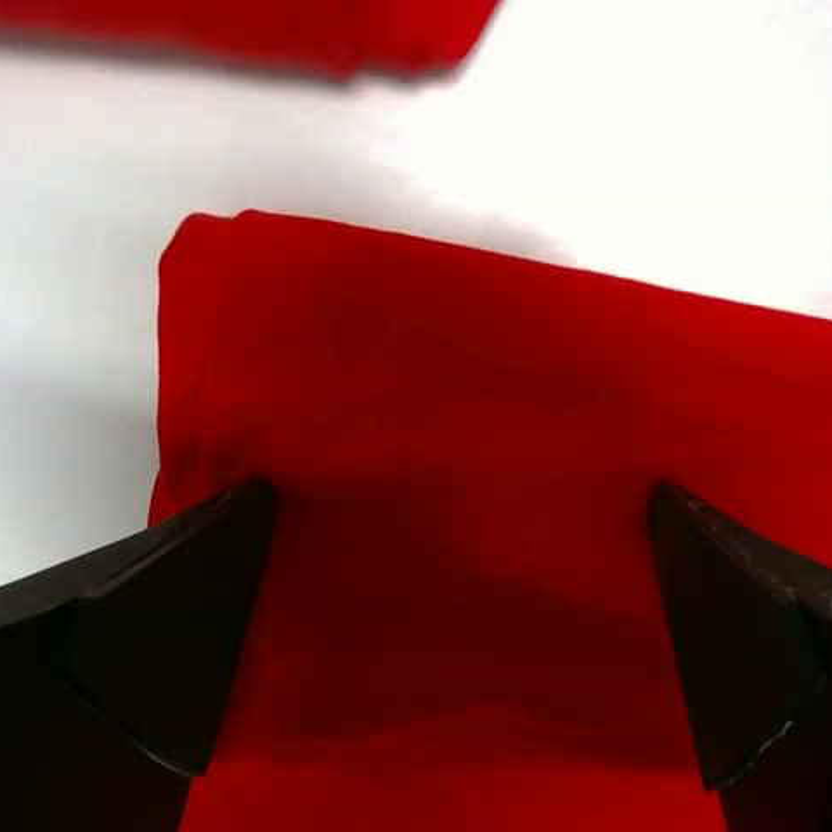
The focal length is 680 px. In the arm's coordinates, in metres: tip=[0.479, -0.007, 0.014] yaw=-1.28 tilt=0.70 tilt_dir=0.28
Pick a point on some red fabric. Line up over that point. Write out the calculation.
Red fabric: pixel (465, 416)
Spot straight below the gripper: (456, 499)
Offset right in the picture ≈ 0.003 m
Offset up in the picture ≈ 0.019 m
Picture right, in the arm's axes = (cos(yaw), sin(yaw)) = (cos(-1.28), sin(-1.28)) = (0.287, -0.958)
Picture up, in the arm's axes = (-sin(yaw), cos(yaw)) = (0.958, 0.287)
Move = offset right × picture right + offset up × picture up = 0.003 × (0.287, -0.958) + 0.019 × (0.958, 0.287) = (0.019, 0.003) m
New position = tip + move = (0.479, -0.007) + (0.019, 0.003) = (0.498, -0.004) m
Length of the move = √(0.019² + 0.003²) = 0.019 m
Lined up to begin with (within 0.02 m)? 0.019 < 0.02, so yes
